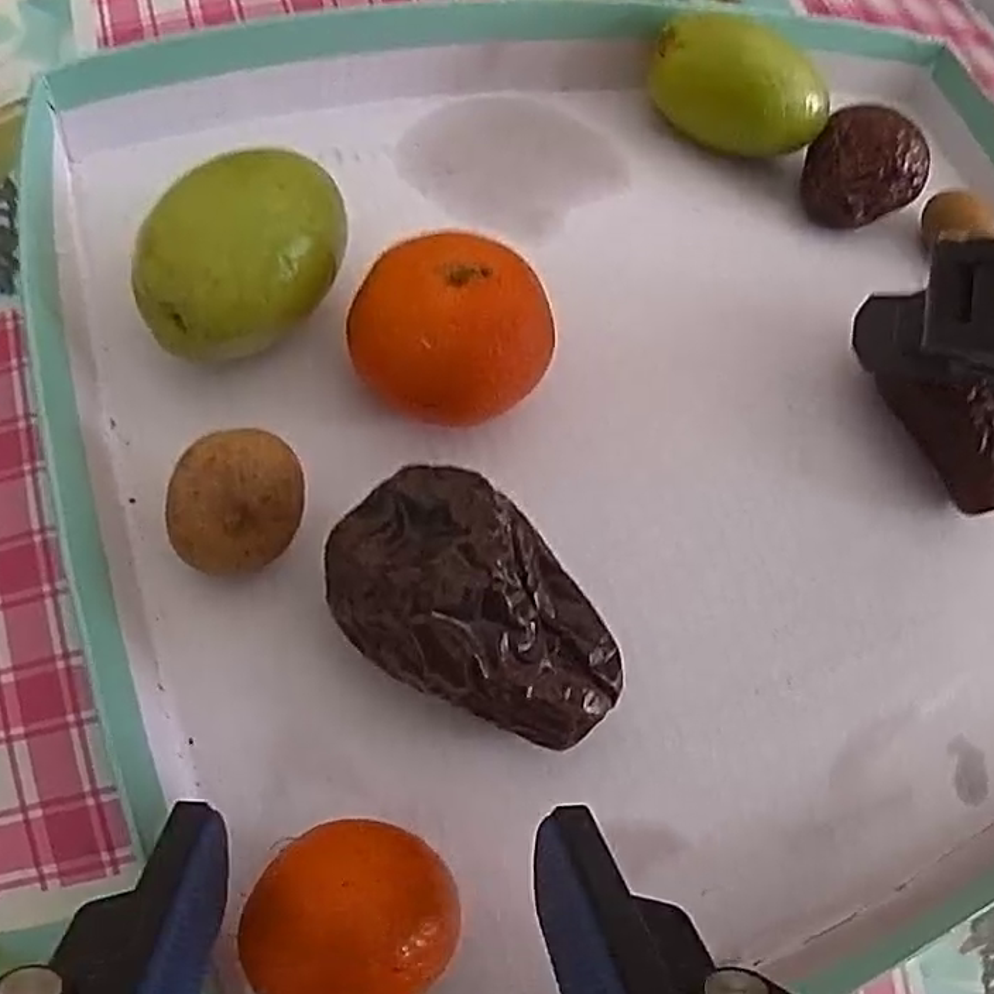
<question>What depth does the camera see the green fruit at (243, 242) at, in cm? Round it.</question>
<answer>Roughly 15 centimetres.</answer>
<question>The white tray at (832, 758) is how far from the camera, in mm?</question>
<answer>The depth is 164 millimetres.</answer>
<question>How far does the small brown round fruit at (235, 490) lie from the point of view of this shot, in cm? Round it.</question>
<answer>14 centimetres, roughly.</answer>
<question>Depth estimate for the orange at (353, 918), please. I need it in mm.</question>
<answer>Somewhere near 119 millimetres.</answer>
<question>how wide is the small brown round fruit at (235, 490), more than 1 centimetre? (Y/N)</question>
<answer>Y.</answer>
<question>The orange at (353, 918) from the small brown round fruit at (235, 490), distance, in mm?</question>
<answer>Looks like 72 millimetres.</answer>
